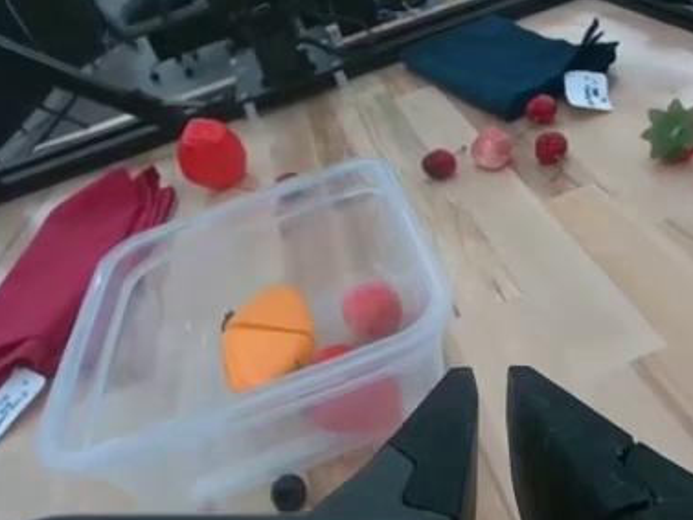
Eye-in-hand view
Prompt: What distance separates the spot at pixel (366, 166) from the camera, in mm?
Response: 340

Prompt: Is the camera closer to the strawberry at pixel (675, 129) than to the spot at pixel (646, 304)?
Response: no

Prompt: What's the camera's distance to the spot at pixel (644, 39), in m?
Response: 0.534

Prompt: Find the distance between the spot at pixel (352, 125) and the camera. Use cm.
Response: 58.7

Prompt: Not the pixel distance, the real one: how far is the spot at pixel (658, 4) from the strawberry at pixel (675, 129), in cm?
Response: 28.8

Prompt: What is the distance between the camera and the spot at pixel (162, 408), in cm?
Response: 32.0

